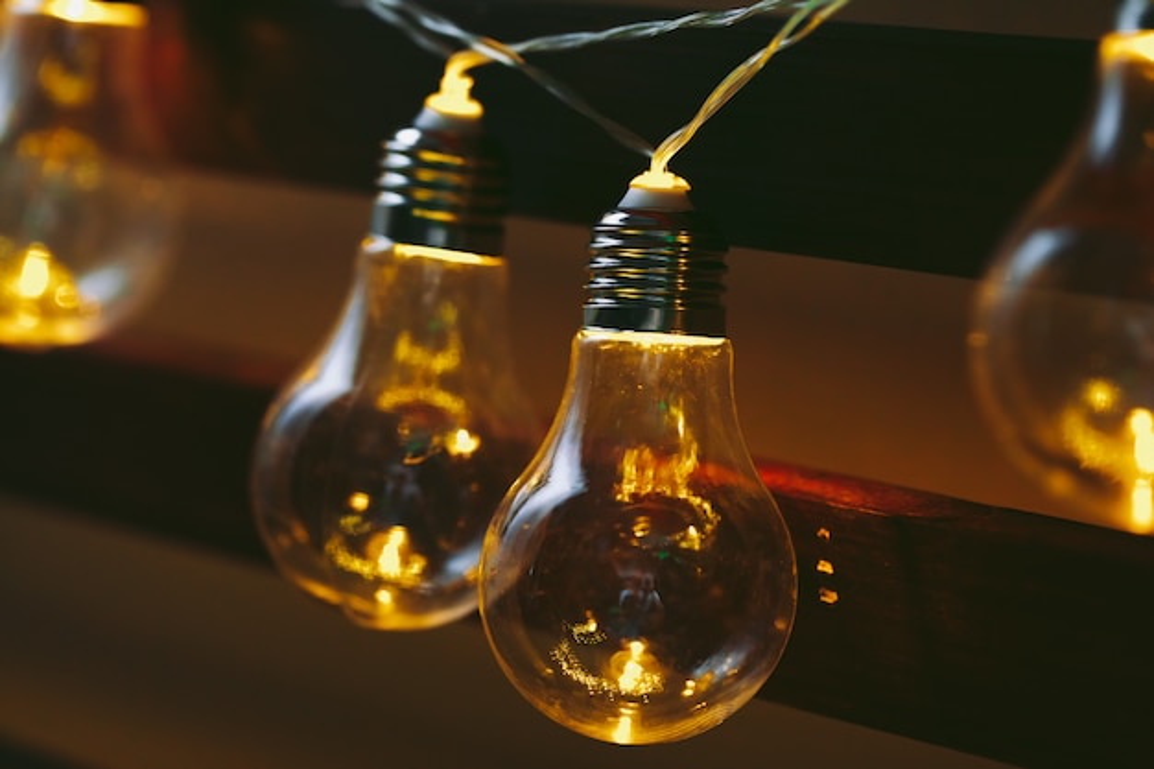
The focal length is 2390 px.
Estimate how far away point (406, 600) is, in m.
0.423
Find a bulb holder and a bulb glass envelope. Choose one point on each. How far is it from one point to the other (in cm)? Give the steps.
Bulb holder: at (657, 273), depth ≈ 37.9 cm
Bulb glass envelope: at (640, 548), depth ≈ 37.1 cm
Gap across the image ≈ 4.3 cm
Depth gap = 37.9 − 37.1 = 0.8 cm
Straight-line distance = √(gap across the image² + depth gap²) = √(4.3² + 0.8²) = 4.4 cm
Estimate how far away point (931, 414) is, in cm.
46.2
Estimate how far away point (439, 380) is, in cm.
42.7
